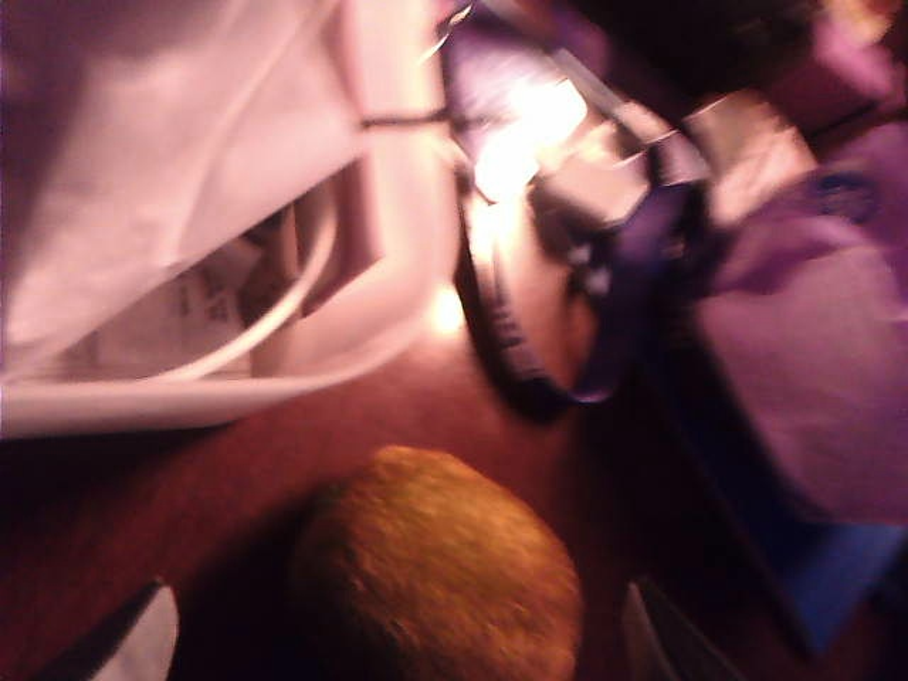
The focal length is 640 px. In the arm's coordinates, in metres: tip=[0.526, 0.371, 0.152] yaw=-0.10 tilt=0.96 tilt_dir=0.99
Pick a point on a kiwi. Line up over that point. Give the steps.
Kiwi: at (430, 575)
Going straight down, the gripper lands at: (281, 562)
Offset right in the image ≈ 0.022 m
Offset up in the image ≈ -0.001 m
Image right, in the arm's axes = (cos(yaw), sin(yaw)) = (cos(-0.10), sin(-0.10)) = (0.995, -0.100)
Image up, in the arm's axes = (-sin(yaw), cos(yaw)) = (0.100, 0.995)
Move = offset right · image right + offset up · image up = 0.022 · (0.995, -0.100) + (-0.001) · (0.100, 0.995) = (0.022, -0.003) m
Target = tip + move = (0.526, 0.371) + (0.022, -0.003) = (0.548, 0.368) m
Distance to move = √(0.022² + (-0.003)²) = 0.022 m
Lined up before the move (within 0.02 m)? 0.022 ≥ 0.02, so no
